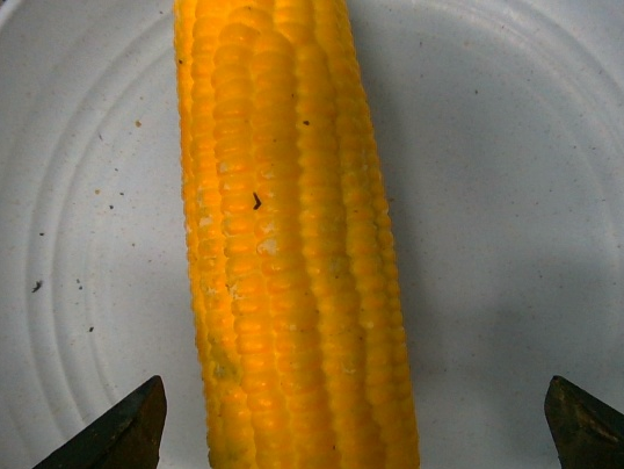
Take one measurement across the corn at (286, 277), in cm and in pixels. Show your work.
Physical size ≈ 4.3 cm
Edges: (191, 288), (395, 266)
Size in pixels = √((395 - 191)² + (288 - 266)²) = 205 px
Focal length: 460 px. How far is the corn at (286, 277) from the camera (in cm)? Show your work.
Depth = focal length × physical size / size in pixels = 460 × 4.3 / 205 = 9.6 cm
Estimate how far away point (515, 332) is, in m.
0.134
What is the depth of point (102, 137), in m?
0.131
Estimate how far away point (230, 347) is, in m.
0.091
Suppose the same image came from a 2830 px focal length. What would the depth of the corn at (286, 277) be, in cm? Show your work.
Depth = focal length × physical size / size in pixels = 2830 × 4.3 / 205 = 59.4 cm
